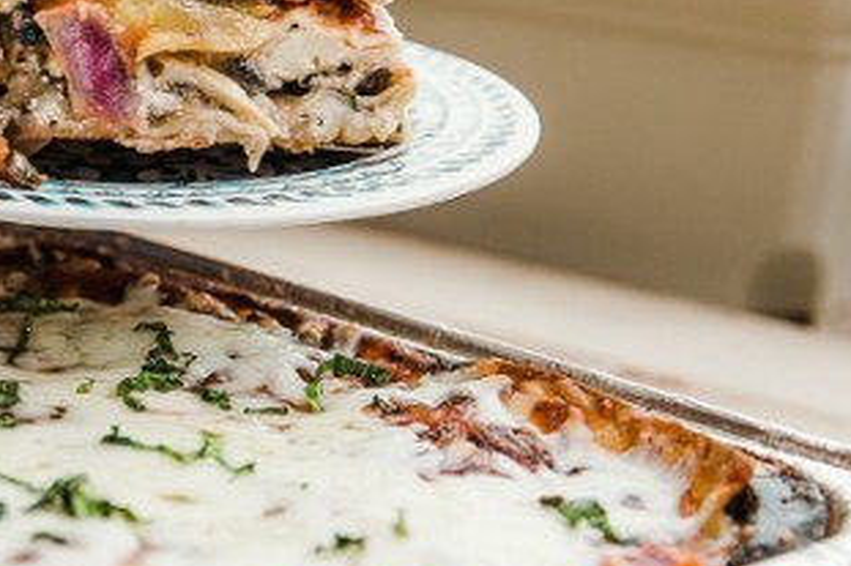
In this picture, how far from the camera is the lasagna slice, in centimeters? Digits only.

69.4

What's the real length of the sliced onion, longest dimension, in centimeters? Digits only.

2.9

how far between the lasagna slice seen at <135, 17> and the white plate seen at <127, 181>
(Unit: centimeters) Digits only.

4.4

